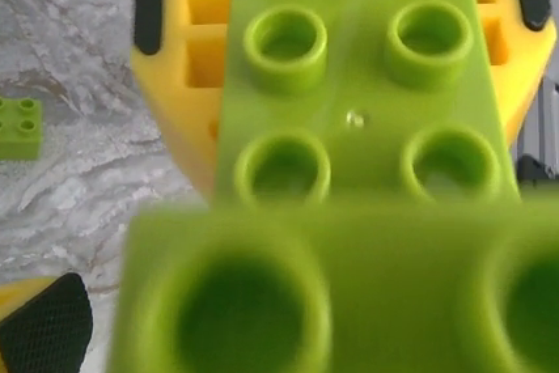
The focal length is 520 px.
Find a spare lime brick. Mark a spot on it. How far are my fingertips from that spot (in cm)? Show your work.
Where the fingertips would meet: at (331, 305), depth: about 9.3 cm
Spare lime brick: at (9, 127), depth: about 29.2 cm
Forward = object depth - fingertip depth = 29.2 - 9.3 = 19.9 cm
Right of the fingertips: about -18.2 cm
Down from the fingertips: about -2.6 cm
Distance = sqrt(forward^2 + right^2 + down^2) = sqrt(19.9^2 + (-18.2)^2 + (-2.6)^2) = 27.1 cm
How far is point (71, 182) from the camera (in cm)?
30.9
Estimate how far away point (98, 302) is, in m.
0.272
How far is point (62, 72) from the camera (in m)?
0.357
